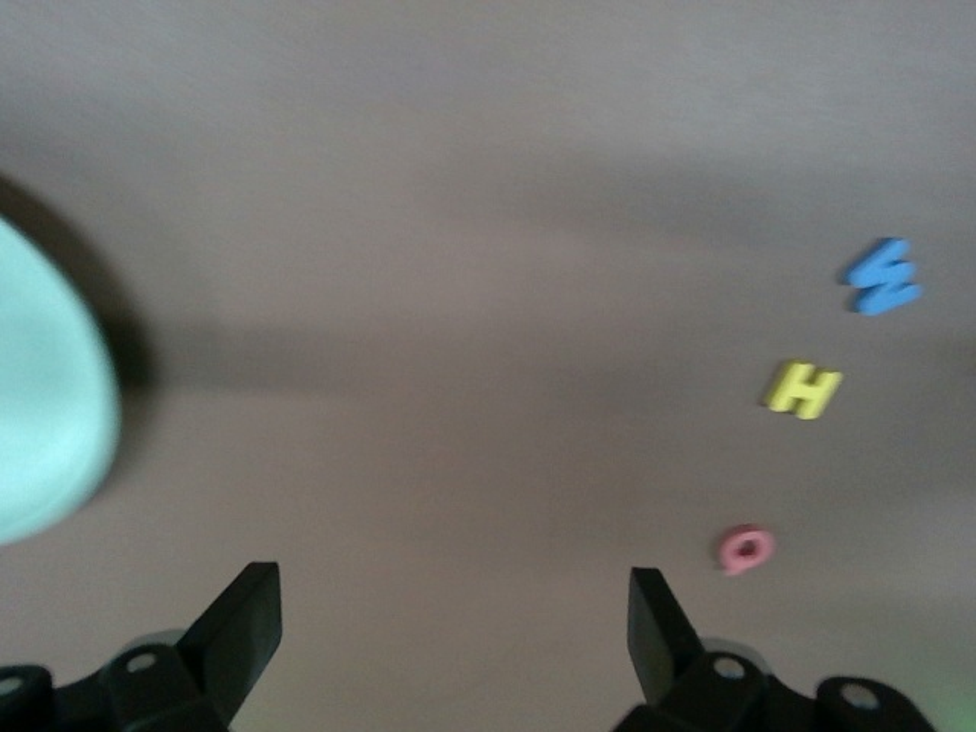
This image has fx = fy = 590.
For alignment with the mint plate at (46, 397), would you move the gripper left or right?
For the mint plate at (46, 397), it's left.
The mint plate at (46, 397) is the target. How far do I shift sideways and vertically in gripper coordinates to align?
It's 8.3 in left and 1.5 in up in the gripper's frame.
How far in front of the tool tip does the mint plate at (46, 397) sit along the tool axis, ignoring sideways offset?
Approx. 5.1 in.
